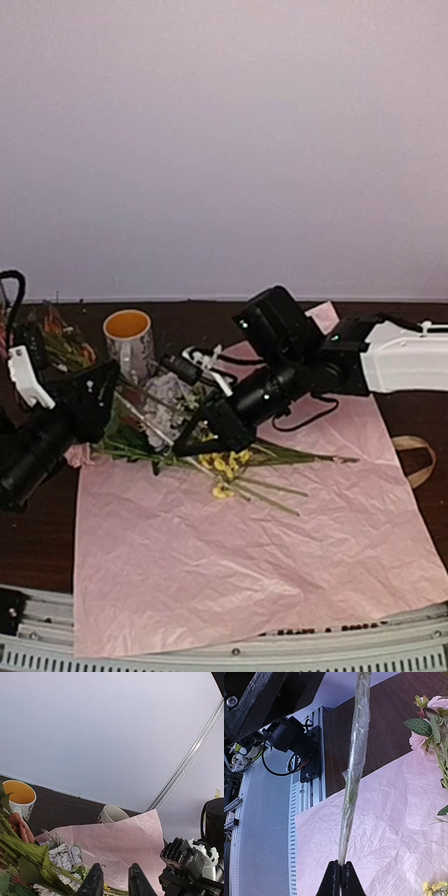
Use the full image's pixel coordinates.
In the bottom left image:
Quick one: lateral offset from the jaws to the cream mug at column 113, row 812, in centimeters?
0.9cm left

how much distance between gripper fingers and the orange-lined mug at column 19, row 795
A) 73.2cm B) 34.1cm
B

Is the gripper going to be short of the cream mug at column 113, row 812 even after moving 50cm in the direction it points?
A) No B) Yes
A

